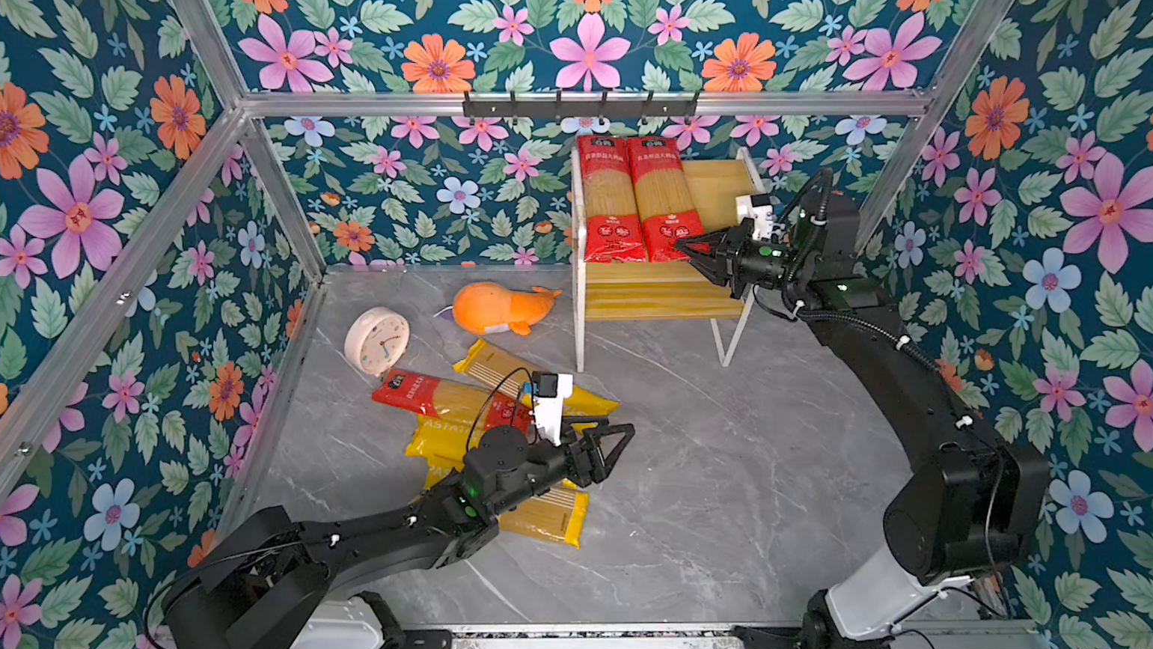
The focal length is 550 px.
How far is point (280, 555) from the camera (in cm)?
47.9
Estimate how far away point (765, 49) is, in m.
0.89
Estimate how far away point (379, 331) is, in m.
1.01
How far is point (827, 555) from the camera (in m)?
0.85
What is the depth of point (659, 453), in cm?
95.9
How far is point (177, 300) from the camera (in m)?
0.84
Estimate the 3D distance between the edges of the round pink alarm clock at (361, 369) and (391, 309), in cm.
12.5
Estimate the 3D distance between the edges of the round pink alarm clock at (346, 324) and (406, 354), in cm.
13.9
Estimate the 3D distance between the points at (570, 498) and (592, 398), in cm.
19.3
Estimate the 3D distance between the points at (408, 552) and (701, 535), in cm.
50.4
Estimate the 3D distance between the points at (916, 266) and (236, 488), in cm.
129.9
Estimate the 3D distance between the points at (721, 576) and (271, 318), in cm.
95.9
